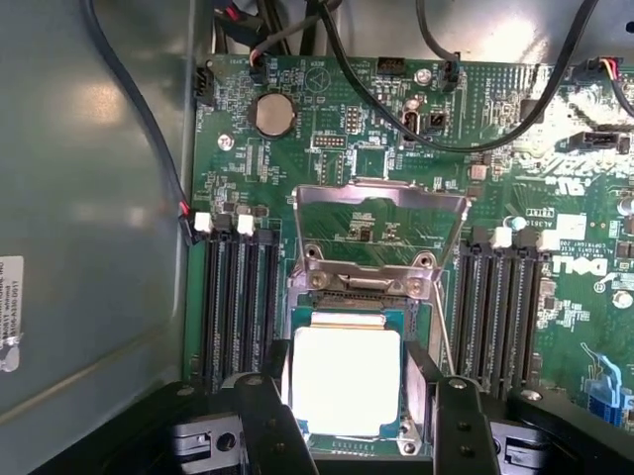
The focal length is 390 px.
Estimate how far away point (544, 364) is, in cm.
18.8
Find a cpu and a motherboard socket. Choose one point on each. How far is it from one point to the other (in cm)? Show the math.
Cpu: at (348, 381), depth ~ 14.0 cm
Motherboard socket: at (413, 386), depth ~ 12.9 cm
Gap in the image plane ~ 2.1 cm
Depth gap = 14.0 - 12.9 = 1.1 cm
Distance = sqrt(gap in the image plane**2 + depth gap**2) = sqrt(2.1**2 + 1.1**2) = 2.4 cm
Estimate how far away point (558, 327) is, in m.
0.19
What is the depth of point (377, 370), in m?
0.14
